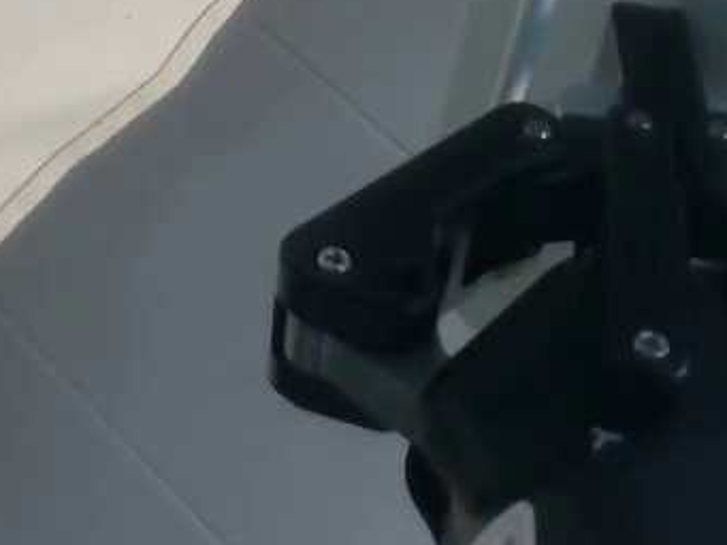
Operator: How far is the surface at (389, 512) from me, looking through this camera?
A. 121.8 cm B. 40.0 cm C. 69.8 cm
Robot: A.
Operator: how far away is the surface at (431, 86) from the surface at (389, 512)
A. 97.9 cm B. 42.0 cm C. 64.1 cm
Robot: B.
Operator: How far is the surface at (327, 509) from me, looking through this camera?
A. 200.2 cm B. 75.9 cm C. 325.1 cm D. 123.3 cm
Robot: D.
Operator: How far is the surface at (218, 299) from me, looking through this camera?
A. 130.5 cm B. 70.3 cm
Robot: A.
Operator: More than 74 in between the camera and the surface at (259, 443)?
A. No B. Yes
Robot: A.
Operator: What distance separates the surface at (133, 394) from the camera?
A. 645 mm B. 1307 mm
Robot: B.
